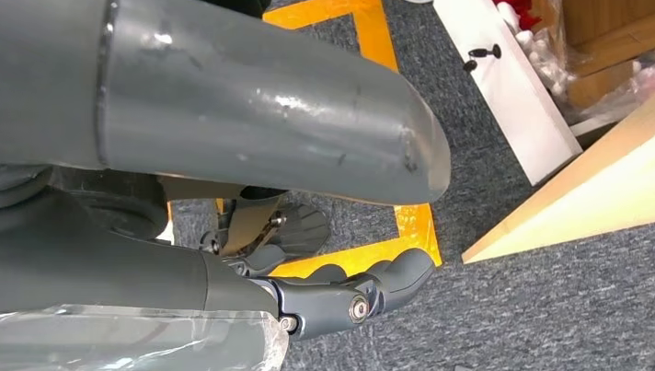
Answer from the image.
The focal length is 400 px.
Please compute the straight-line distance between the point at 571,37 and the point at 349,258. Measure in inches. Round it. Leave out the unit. 19
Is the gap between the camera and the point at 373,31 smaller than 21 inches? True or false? false
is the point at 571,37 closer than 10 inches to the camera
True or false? false
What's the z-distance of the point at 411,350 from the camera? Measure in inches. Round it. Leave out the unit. 25
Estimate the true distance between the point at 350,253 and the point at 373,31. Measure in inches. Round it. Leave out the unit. 18
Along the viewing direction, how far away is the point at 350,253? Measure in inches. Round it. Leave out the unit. 28
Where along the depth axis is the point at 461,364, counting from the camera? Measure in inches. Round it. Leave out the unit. 25
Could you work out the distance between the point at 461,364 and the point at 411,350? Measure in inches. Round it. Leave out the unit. 3
